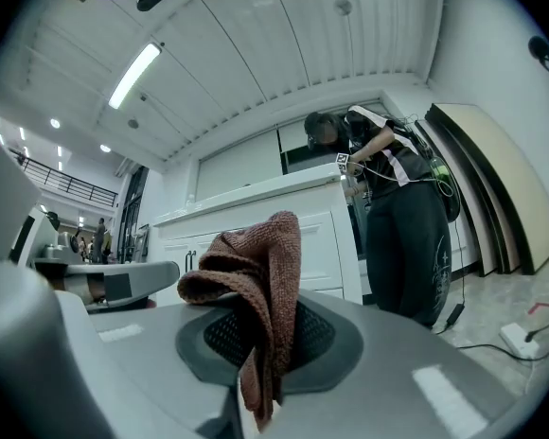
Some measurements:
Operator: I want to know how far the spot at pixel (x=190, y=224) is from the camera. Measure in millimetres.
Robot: 635 mm.
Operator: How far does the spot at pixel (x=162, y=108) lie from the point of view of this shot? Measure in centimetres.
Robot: 169.6 cm.
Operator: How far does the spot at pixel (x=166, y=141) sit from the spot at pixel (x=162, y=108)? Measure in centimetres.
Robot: 86.4 cm.
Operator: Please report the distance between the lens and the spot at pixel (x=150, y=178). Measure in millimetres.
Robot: 3410 mm.
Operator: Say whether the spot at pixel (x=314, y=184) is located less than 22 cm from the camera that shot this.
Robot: No.
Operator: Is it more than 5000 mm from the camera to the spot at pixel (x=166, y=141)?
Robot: No.
